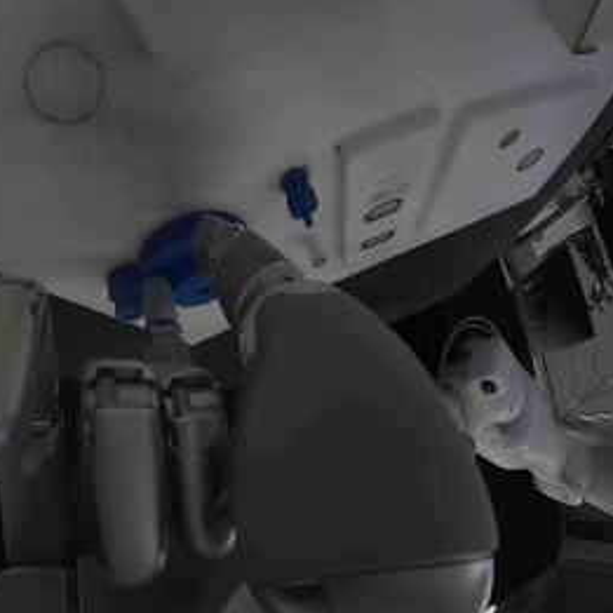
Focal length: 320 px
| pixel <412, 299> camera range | 51.6 centimeters |
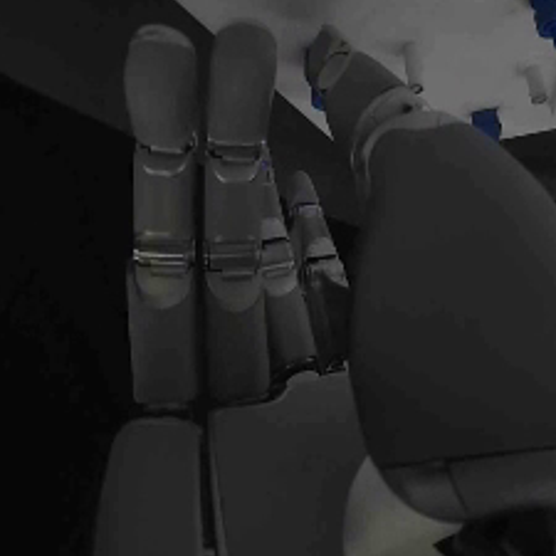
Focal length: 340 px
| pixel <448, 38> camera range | 11.3 centimeters |
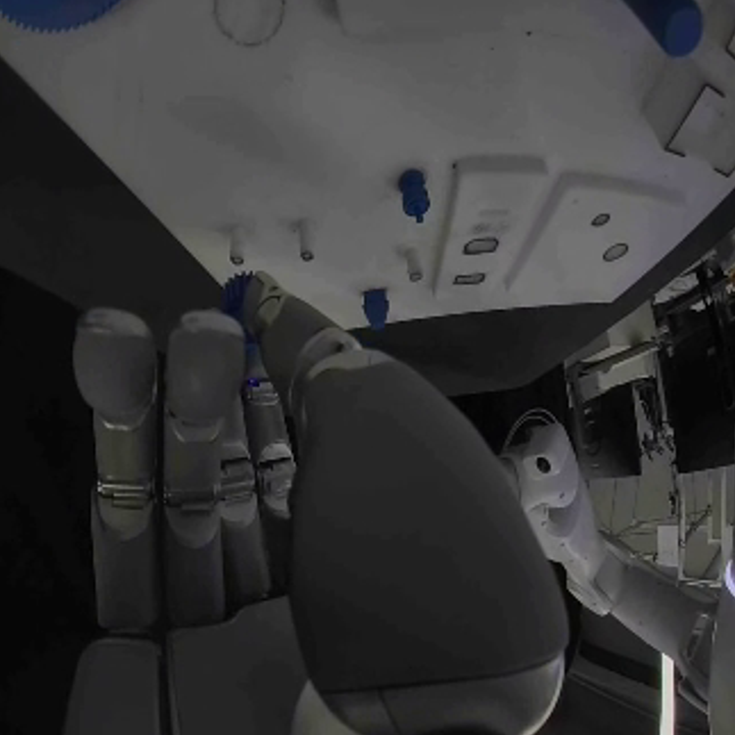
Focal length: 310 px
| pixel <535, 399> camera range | 130.8 centimeters |
